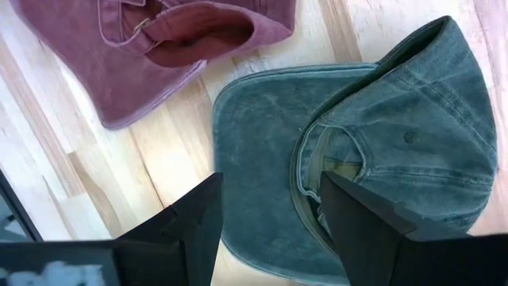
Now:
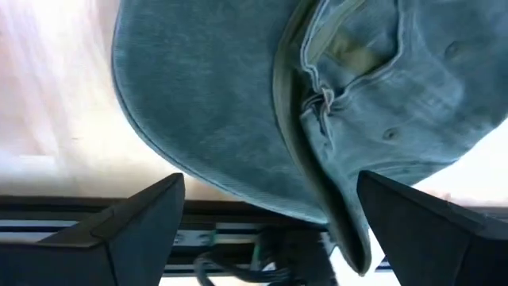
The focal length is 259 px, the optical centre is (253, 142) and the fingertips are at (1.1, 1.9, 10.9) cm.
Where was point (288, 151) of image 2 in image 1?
[319, 243]
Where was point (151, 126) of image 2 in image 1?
[238, 250]
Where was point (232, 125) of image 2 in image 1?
[280, 237]
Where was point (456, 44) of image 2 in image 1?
[409, 133]
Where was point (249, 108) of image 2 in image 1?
[286, 224]
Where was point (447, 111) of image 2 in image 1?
[443, 173]
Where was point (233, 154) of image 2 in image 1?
[284, 254]
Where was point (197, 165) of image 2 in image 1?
[265, 266]
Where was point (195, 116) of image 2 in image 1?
[258, 238]
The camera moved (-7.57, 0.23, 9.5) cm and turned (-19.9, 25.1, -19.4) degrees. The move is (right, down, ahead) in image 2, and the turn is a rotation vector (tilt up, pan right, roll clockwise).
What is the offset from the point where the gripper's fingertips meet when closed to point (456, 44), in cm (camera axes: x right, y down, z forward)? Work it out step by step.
In image 1: (409, 133)
Lens distortion: small
Corrected for the turn = (409, 133) rotated by (19.9, -25.1, 19.4) degrees = (294, 77)
Disparity in x = 294 - 456 = -162 px
Pixels from centre = 294 - 253 = 41 px
Depth = (focal length · move right - pixels from centre · move ahead) / disparity = (259 · (-7.57) - 41 · 9.5) / (-162) = (-1960.63 - 389.5) / (-162) = -2350.13 / (-162) = 14.5 cm
Right of the camera ≈ 11.6 cm
Down from the camera ≈ -5.6 cm
Offset = (right, down, depth) - fingertips = (11.6, -5.6, 14.5) - (1.1, 1.9, 10.9) = (10.5, -7.5, 3.6) cm
Is that point where the fingertips would close? no
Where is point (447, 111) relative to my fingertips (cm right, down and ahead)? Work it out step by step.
In image 1: (443, 173)
Lens distortion: small
Corrected for the turn = (443, 173) rotated by (19.9, -25.1, 19.4) degrees = (301, 118)
Disparity in x = 301 - 447 = -146 px
Pixels from centre = 301 - 253 = 48 px
Depth = (focal length · move right - pixels from centre · move ahead) / disparity = (259 · (-7.57) - 48 · 9.5) / (-146) = (-1960.63 - 456) / (-146) = -2416.63 / (-146) = 16.6 cm
Right of the camera ≈ 12.6 cm
Down from the camera ≈ -2.0 cm
Offset = (right, down, depth) - fingertips = (12.6, -2.0, 16.6) - (1.1, 1.9, 10.9) = (11.5, -3.9, 5.7) cm
Is that point where the fingertips would close? no
